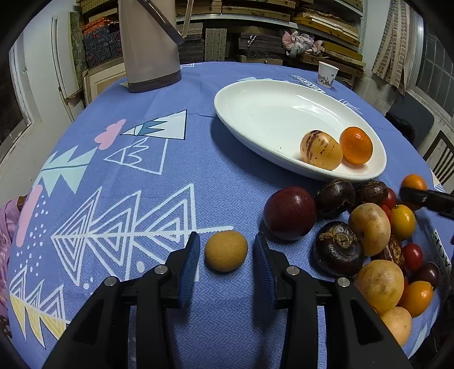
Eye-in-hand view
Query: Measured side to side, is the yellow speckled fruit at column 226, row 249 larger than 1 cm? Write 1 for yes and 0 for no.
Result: 1
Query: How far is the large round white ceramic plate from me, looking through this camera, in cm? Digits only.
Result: 24.2
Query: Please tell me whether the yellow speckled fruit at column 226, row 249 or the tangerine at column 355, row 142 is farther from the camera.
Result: tangerine
